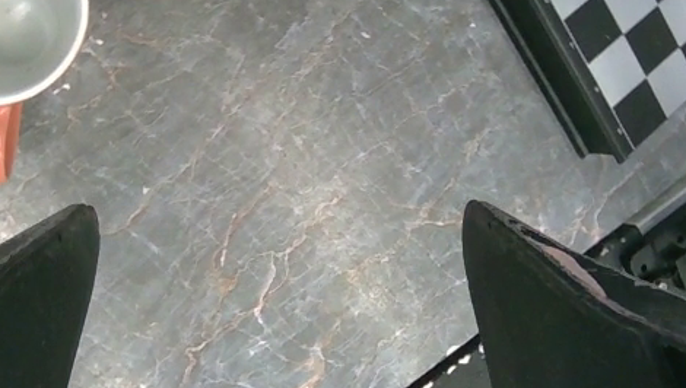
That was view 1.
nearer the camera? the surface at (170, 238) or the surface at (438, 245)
The surface at (170, 238).

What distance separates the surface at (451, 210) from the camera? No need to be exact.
45 cm.

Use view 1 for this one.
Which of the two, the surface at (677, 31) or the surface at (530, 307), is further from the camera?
The surface at (677, 31).

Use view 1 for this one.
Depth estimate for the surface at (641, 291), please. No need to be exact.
10 cm.

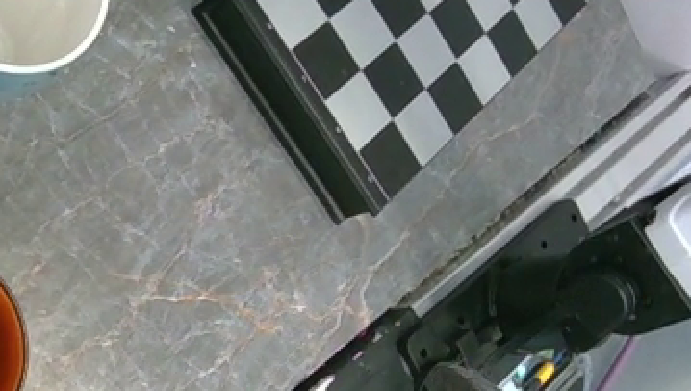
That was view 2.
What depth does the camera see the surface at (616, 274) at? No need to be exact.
49 cm.

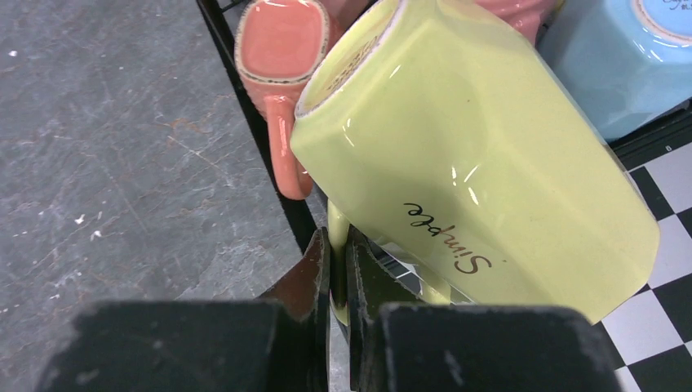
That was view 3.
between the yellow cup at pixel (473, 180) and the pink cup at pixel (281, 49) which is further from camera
The pink cup.

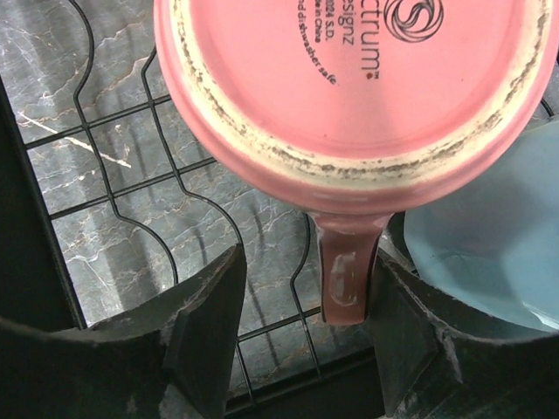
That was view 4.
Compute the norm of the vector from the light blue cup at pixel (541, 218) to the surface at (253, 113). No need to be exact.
8 cm.

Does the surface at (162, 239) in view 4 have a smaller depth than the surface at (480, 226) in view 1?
No.

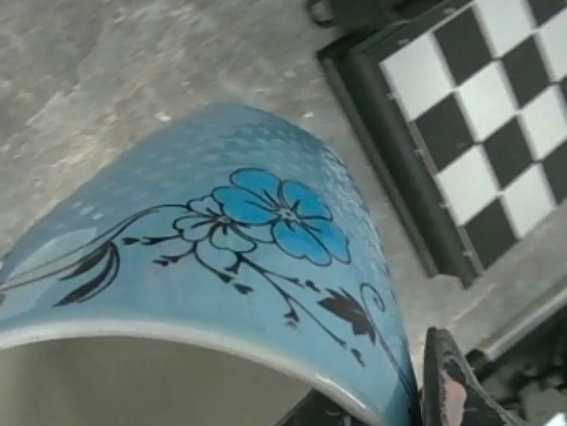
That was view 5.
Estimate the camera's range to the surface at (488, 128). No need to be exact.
41 cm.

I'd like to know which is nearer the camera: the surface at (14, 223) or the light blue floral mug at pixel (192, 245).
The light blue floral mug at pixel (192, 245).

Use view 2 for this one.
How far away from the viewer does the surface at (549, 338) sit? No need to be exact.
56 cm.

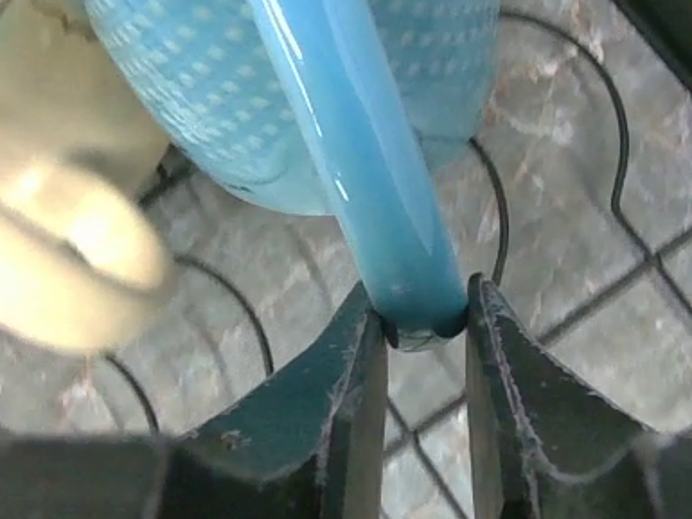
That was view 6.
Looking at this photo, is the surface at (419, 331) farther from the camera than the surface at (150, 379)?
No.

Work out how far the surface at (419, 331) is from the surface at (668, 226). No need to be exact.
11 cm.

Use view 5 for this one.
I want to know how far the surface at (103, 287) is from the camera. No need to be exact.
10 cm.

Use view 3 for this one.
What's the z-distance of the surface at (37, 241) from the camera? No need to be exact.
35 cm.

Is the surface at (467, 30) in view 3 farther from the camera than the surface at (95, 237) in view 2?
No.

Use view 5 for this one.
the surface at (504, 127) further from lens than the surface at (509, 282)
No.

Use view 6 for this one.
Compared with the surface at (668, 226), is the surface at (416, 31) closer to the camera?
Yes.

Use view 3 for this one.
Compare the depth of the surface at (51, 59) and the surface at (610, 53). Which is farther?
The surface at (51, 59).

